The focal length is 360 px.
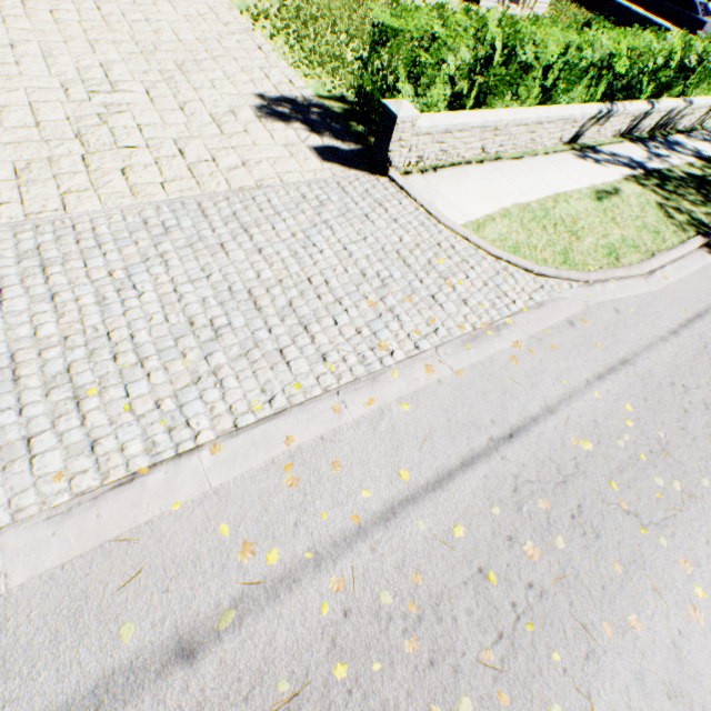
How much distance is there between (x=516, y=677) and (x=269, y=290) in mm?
4074

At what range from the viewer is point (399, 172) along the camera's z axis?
19.6 ft

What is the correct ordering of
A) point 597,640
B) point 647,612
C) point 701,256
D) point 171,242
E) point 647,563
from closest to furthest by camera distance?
point 597,640, point 647,612, point 647,563, point 171,242, point 701,256

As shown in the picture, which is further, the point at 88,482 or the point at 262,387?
the point at 262,387

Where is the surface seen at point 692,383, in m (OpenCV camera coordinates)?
(4.57, 0.38, 4.82)

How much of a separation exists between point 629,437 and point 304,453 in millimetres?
3725

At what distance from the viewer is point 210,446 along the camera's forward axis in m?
3.06

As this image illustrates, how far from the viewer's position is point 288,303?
4.02 meters

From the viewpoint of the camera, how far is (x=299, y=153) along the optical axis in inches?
228

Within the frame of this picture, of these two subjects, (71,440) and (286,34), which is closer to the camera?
(71,440)

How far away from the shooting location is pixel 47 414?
2885mm

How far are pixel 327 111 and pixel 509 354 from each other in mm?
5755

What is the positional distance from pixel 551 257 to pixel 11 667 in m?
7.07

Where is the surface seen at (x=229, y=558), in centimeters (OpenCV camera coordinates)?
(-95, 153, 268)

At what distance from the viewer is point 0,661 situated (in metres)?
2.15

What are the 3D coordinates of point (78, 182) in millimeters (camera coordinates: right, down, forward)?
(-3448, -2149, 4422)

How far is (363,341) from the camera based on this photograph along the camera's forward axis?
400 cm

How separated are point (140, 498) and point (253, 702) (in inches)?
62.4

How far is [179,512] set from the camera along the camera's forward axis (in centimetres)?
276

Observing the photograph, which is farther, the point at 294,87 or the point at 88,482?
the point at 294,87

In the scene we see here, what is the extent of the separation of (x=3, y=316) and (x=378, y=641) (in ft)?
13.9

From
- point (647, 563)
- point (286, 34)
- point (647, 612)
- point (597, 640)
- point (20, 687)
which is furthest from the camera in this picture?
point (286, 34)

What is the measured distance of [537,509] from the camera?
3.39 meters
